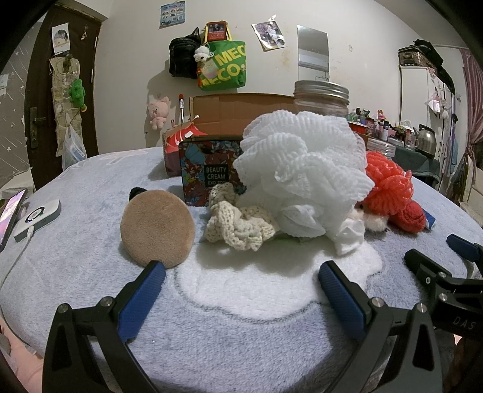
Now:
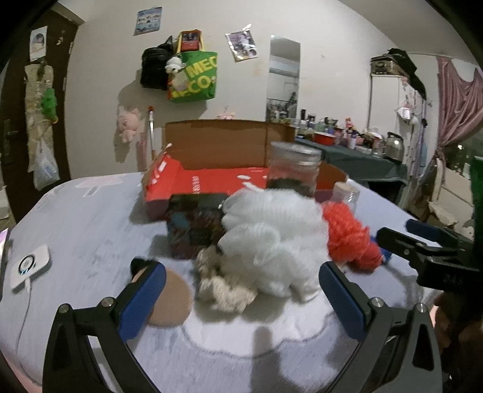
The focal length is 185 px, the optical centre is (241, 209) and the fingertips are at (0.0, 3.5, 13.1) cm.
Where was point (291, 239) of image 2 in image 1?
[321, 151]
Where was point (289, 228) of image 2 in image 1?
[318, 140]
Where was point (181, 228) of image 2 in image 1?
[196, 164]
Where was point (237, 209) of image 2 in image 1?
[257, 130]
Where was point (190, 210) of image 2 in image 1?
[207, 141]
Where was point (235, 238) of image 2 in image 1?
[253, 154]
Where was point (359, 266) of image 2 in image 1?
[401, 226]
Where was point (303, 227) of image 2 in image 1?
[335, 139]
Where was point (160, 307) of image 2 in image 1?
[148, 238]
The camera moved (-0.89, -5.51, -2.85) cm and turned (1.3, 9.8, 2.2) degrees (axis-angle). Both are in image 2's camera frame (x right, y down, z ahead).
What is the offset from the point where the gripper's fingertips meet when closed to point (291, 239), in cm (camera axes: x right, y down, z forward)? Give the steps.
In image 1: (321, 151)
Lens distortion: large, but it has little effect on this depth
Corrected for the turn = (321, 151) rotated by (-1.3, -9.8, -2.2) degrees = (283, 156)
Shift in y = 156 - 239 = -83 px
Pixels from centre = 156 - 209 = -53 px
Depth = (focal length * move down - pixels from centre * move ahead) / shift = (185 * (-5.51) - (-53) * (-2.85)) / (-83) = (-1019.35 - 151.05) / (-83) = -1170.4 / (-83) = 14.1 cm
Right of the camera = (x - centre x) * depth / focal length = (291 - 241) * 14.1 / 185 = 3.8 cm
Down from the camera = (y - centre y) * depth / focal length = (239 - 209) * 14.1 / 185 = 2.3 cm
Offset = (right, down, depth) - fingertips = (3.8, 2.3, 14.1) - (0.0, 3.5, 13.1) = (3.8, -1.2, 1.0) cm
If I closed now, would that point be between the fingertips? maybe
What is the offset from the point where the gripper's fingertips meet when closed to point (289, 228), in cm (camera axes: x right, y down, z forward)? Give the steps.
In image 1: (318, 140)
Lens distortion: too large to triangulate
Depth ≈ 13.3 cm
Right of the camera = (x - centre x) * depth / focal length = (289 - 241) * 13.3 / 185 = 3.5 cm
Down from the camera = (y - centre y) * depth / focal length = (228 - 209) * 13.3 / 185 = 1.4 cm
Offset = (right, down, depth) - fingertips = (3.5, 1.4, 13.3) - (0.0, 3.5, 13.1) = (3.5, -2.1, 0.2) cm
If I closed now, would that point be between the fingertips? no
